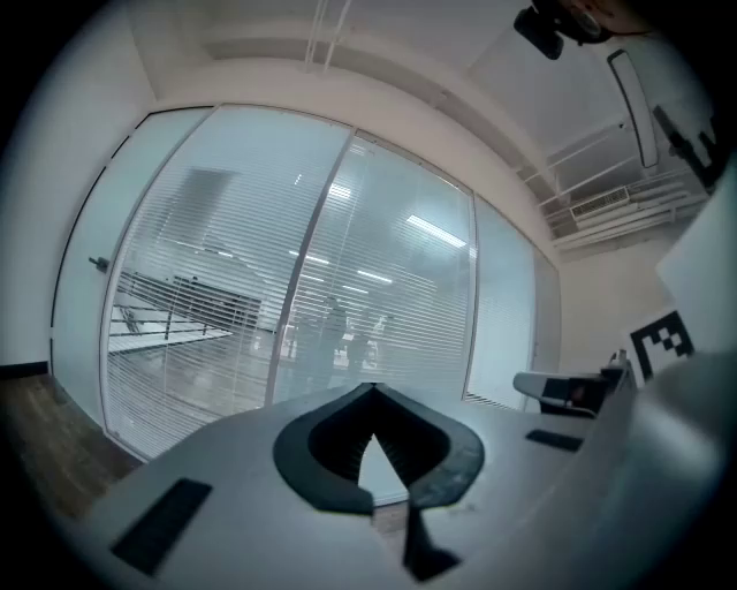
<question>Check whether the distance from the camera to the spot at 259,277 exceeds 0.3m. Return a boolean.</question>
<answer>true</answer>
<question>Quick one: depth of the blinds located at 369,301? If something is missing from the image, reply "n/a".</question>
<answer>0.835m</answer>
